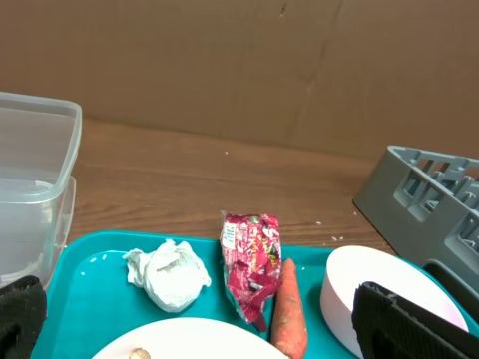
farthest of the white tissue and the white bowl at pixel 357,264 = white bowl
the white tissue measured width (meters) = 0.057
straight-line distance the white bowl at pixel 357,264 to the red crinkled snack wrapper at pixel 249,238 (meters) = 0.116
